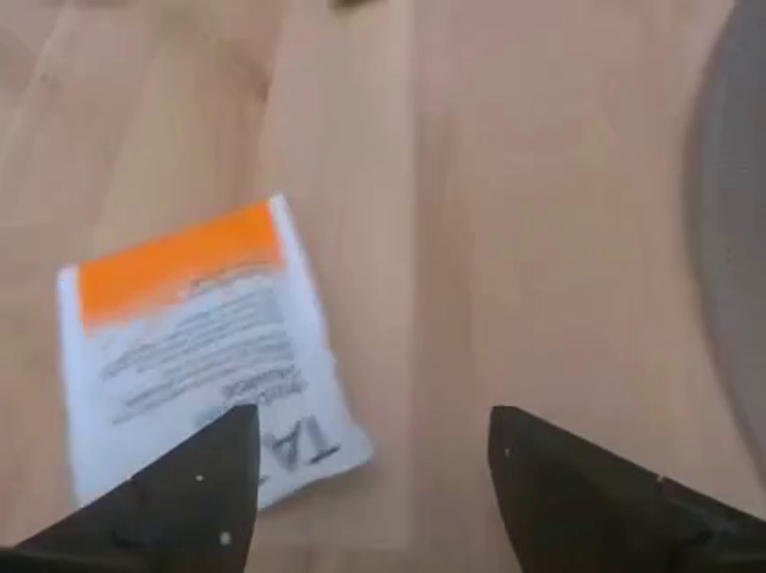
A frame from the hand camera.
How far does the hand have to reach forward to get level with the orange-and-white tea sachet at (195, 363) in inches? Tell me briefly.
Around 1.4 inches to go.

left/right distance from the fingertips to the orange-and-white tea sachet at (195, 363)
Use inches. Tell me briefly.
That's 1.7 inches left.

